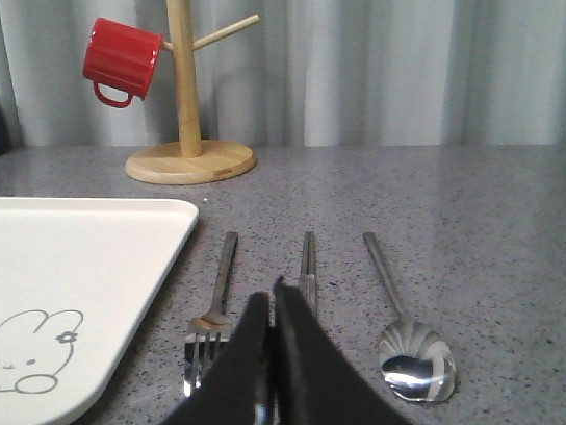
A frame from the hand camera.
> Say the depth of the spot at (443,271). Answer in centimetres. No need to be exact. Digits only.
36
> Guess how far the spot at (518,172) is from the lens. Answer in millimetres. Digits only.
561
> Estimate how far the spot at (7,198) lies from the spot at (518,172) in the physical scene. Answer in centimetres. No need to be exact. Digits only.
51
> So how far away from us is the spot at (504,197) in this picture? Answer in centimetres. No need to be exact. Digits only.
49
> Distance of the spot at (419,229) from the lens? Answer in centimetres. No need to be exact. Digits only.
43
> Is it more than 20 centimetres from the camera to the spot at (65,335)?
yes
